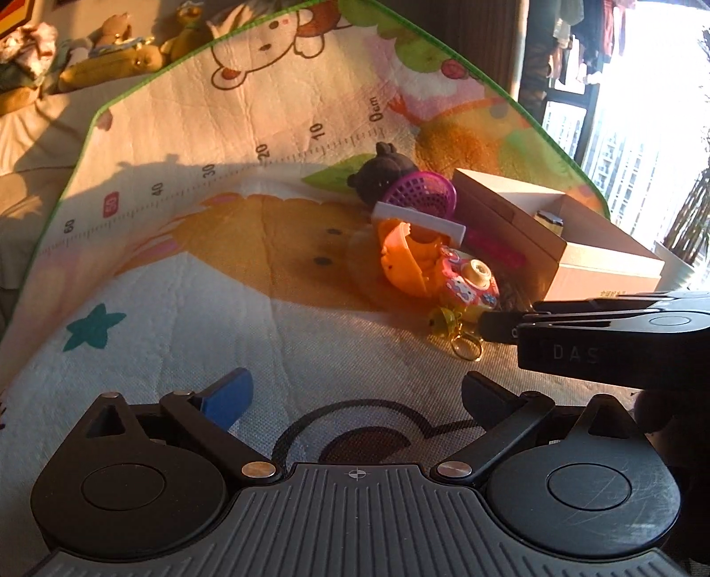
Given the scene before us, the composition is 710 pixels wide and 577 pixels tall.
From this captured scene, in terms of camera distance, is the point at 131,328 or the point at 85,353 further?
the point at 131,328

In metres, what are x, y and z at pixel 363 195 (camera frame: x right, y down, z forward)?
(0.009, -0.106, 0.352)

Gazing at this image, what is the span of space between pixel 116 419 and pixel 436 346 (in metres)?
0.17

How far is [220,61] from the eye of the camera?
0.45 meters

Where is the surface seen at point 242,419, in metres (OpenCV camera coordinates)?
(-0.050, 0.057, 0.134)

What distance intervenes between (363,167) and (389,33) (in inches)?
12.65

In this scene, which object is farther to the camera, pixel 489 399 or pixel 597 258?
pixel 597 258

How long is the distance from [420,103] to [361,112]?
9.7cm

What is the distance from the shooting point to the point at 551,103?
238.8cm

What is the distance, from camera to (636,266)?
224 mm

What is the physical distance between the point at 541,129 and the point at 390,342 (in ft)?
1.58

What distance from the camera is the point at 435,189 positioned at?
0.31m

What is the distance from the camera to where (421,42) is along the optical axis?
0.43 meters

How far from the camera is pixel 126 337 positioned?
15.0cm

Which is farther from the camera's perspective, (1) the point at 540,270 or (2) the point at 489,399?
(1) the point at 540,270

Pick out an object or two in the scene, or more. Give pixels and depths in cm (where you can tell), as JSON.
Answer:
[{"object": "black plush", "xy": [381, 173], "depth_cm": 33.3}, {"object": "colourful play mat", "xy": [177, 248], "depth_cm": 22.8}, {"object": "purple sieve scoop", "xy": [421, 191], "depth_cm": 31.9}, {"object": "orange shell toy", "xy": [404, 262], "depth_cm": 21.2}, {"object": "yellow bell keyring", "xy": [448, 319]}]

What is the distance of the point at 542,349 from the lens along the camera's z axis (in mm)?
120

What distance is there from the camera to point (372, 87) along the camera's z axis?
1.545 feet
